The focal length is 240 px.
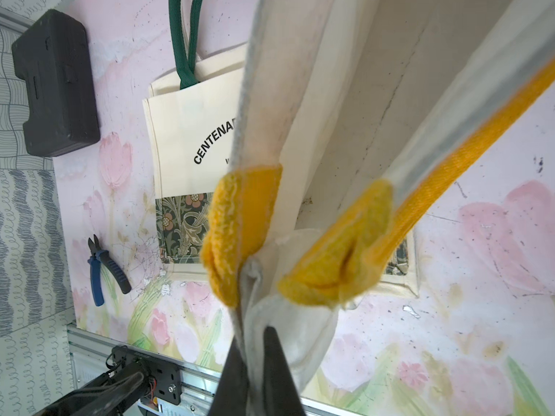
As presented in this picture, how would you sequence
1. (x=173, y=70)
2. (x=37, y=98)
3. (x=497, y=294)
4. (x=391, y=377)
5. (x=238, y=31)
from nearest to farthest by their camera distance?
(x=497, y=294)
(x=391, y=377)
(x=238, y=31)
(x=173, y=70)
(x=37, y=98)

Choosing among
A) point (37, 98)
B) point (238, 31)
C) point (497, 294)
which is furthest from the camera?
point (37, 98)

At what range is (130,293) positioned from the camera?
19.14 inches

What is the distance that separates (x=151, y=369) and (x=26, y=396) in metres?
0.363

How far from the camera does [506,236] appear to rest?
261mm

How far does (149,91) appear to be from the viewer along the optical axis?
39.2 cm

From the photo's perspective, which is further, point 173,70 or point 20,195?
point 20,195

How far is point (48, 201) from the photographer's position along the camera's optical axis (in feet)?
1.883

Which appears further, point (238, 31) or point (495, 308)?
point (238, 31)

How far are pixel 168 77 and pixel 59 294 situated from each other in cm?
61.5

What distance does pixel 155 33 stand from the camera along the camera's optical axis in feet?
1.289

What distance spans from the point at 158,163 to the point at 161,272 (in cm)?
19.7

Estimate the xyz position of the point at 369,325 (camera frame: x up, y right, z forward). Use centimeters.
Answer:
(-13.4, 11.0, 31.6)

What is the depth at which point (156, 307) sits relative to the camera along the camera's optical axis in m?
0.461

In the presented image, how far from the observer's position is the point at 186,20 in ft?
1.192

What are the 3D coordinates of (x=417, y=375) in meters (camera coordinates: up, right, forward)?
(-0.179, 0.158, 0.303)

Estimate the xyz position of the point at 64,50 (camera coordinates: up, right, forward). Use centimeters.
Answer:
(27.9, -40.4, 41.5)

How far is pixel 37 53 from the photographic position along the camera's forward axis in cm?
42.4

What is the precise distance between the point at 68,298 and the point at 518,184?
0.904 m

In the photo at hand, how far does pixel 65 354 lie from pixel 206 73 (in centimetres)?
76.1

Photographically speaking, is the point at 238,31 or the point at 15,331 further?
the point at 15,331

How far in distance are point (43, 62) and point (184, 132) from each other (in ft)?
1.168

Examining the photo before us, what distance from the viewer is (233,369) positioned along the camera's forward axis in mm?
73
